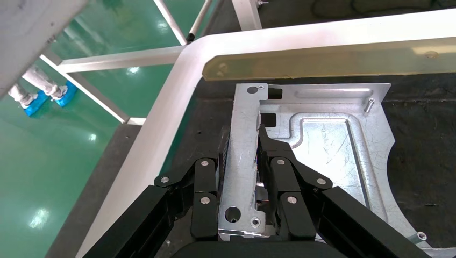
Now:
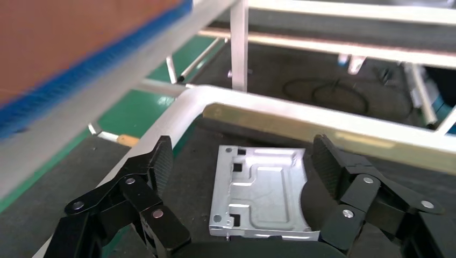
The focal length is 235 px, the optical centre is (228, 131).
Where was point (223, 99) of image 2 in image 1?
[228, 48]
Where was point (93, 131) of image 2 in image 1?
[121, 120]
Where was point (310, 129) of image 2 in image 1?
[367, 54]
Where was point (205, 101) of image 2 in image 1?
[206, 58]
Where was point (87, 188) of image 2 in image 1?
hidden
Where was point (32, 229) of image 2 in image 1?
hidden
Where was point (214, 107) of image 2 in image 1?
[217, 63]
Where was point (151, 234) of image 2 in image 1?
on the gripper
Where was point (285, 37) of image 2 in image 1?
out of view
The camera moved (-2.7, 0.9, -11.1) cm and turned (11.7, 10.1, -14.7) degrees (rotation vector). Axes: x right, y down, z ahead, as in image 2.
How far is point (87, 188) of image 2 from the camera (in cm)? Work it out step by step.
Match in image 1: hidden, so can't triangulate
Depth ≈ 80.7 cm
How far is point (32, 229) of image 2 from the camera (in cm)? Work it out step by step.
Match in image 1: hidden, so can't triangulate
Depth ≈ 70.3 cm
